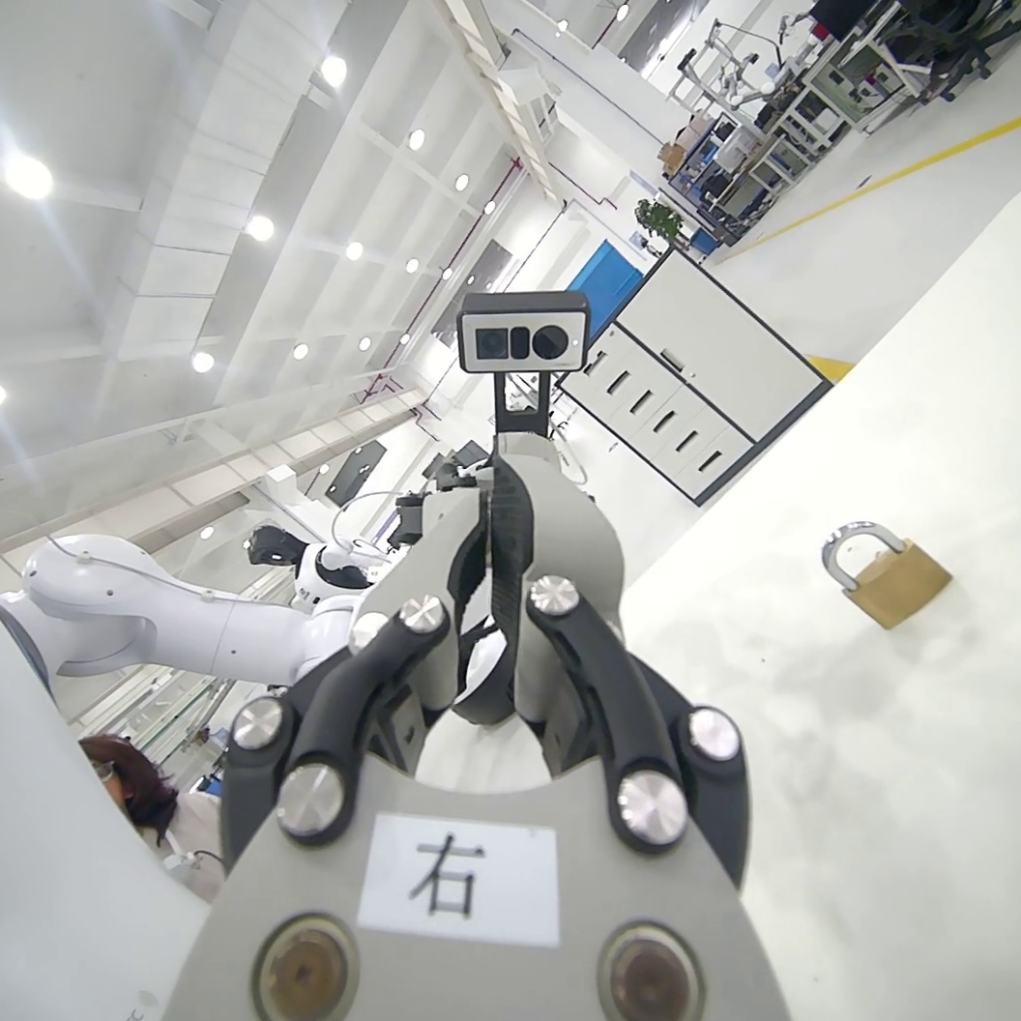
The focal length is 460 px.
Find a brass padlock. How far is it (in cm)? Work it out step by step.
Location: (889, 579)
Opposite edges: (834, 531), (923, 607)
Apparent span = √((923 - 834)² + (607 - 531)²) = 117 px
Physical span ≈ 6.1 cm
Distance = focal length × physical span / apparent span = 460 × 6.1 / 117 = 24.0 cm
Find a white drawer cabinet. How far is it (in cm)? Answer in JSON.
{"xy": [690, 396], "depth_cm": 196.4}
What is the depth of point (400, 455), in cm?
589.4
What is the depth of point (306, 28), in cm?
267.0
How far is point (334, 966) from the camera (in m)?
0.044
